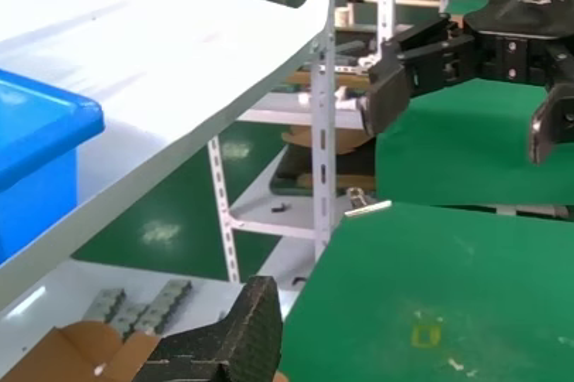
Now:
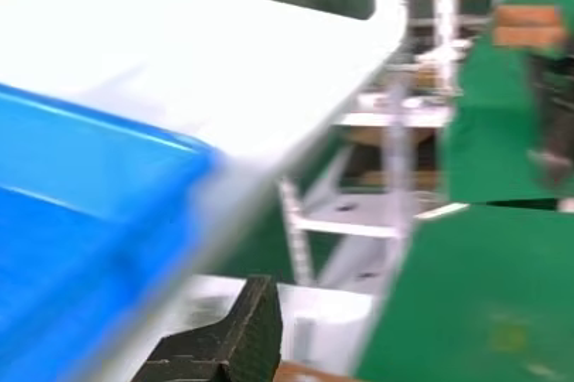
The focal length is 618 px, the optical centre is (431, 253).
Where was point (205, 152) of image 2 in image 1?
[87, 106]
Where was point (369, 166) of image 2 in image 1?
[304, 168]
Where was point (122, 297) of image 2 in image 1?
out of view
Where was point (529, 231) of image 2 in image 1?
[454, 230]
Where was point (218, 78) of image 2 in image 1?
[130, 53]
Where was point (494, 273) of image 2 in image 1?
[416, 270]
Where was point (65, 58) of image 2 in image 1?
out of view
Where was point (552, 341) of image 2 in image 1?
[469, 337]
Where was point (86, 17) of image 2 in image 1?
out of view
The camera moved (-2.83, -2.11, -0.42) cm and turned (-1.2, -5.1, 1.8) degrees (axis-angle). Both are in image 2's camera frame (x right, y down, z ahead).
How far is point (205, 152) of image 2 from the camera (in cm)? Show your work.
Same point in image 1: (87, 106)
Lens distortion: small
Corrected for the turn = (87, 106) rotated by (1.2, 5.1, -1.8) degrees = (150, 109)
Parallax in x = 150 − 205 = -55 px
Pixels from centre = 150 − 431 = -281 px
Depth = (focal length × move right − pixels from centre × move ahead) / parallax = (618 × (-2.83) − (-281) × (-0.42)) / (-55) = (-1748.94 − 118.02) / (-55) = -1866.96 / (-55) = 33.9 cm
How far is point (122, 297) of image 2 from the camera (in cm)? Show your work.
Same point in image 1: out of view, so can't triangulate
Depth ≈ 31.4 cm
